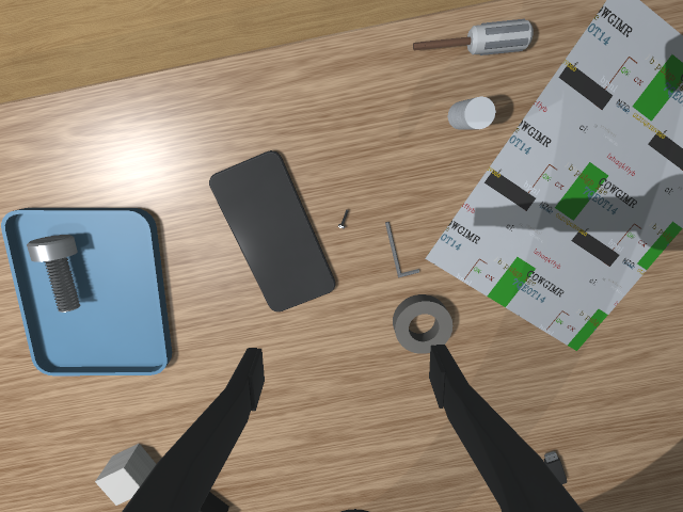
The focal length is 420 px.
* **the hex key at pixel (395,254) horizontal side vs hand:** Right.
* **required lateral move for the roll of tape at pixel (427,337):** Right.
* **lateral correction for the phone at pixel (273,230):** Left.
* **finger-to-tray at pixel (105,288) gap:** 36.1 cm.
